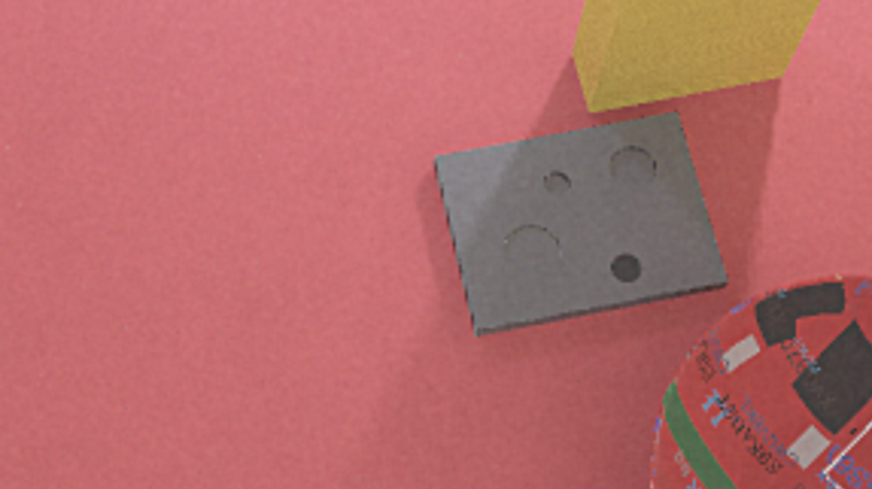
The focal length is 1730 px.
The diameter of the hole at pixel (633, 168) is 3.0 cm.
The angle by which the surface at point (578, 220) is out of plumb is 90°.
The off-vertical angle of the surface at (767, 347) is 43°.
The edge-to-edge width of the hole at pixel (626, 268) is 1.9 cm.
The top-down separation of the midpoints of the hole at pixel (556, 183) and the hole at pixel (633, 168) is 5.1 cm.
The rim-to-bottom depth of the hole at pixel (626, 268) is 1.1 cm.
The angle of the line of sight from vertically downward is 22°.
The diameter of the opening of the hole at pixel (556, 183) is 1.7 cm.
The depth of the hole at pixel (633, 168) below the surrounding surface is 0.5 cm.
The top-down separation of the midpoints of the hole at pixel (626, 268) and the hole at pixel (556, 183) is 7.1 cm.
